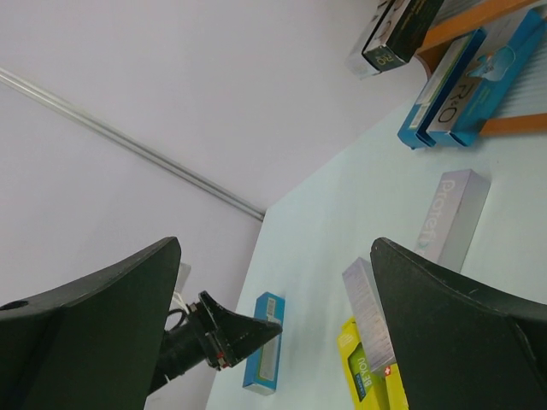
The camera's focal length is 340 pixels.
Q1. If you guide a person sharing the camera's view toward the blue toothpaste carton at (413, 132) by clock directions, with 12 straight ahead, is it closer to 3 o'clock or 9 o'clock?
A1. 3 o'clock

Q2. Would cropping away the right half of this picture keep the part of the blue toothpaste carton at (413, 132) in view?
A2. no

